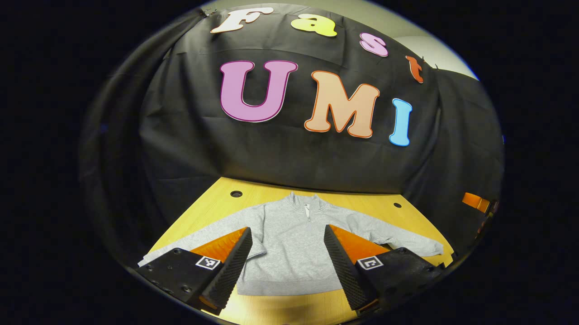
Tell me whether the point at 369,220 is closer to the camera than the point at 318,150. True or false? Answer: true
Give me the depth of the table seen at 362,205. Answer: around 584 millimeters
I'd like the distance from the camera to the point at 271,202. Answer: around 538 millimeters
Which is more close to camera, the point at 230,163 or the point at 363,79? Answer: the point at 363,79
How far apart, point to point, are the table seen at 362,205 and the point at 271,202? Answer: around 408 millimeters
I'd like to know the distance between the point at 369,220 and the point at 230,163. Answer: around 666 millimeters
